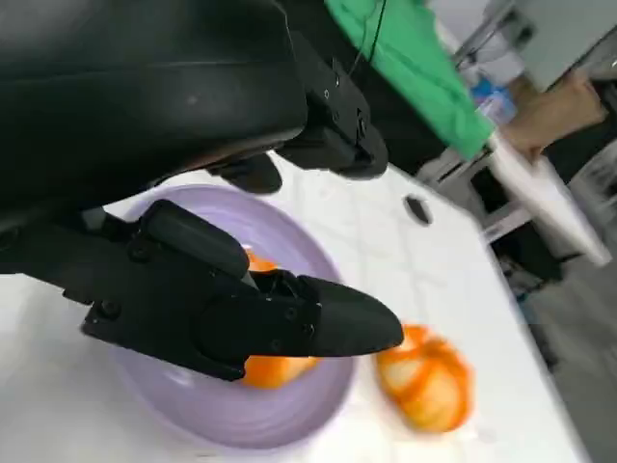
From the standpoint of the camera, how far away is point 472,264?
60.7 cm

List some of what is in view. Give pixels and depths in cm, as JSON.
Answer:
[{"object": "plate", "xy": [192, 410], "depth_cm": 21.9}]

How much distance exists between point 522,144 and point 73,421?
1158mm

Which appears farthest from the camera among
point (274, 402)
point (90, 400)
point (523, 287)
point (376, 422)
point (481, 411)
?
point (523, 287)

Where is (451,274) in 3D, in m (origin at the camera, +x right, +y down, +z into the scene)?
(0.198, 0.060, 0.545)

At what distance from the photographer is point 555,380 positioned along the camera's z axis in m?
1.78

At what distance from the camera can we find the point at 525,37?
1083 millimetres

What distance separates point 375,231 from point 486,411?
0.778ft

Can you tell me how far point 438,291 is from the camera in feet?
1.61

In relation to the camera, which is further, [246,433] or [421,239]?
[421,239]

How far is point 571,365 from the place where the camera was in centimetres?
198.9

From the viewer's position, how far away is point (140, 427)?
207mm

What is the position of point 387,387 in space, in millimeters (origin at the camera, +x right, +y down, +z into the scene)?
(63, 133, 326)

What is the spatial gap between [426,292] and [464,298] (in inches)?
3.35

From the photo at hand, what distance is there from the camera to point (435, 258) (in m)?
0.54

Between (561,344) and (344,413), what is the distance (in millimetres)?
2256

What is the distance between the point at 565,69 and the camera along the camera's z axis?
0.93 m

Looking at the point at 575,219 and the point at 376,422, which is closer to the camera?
the point at 376,422
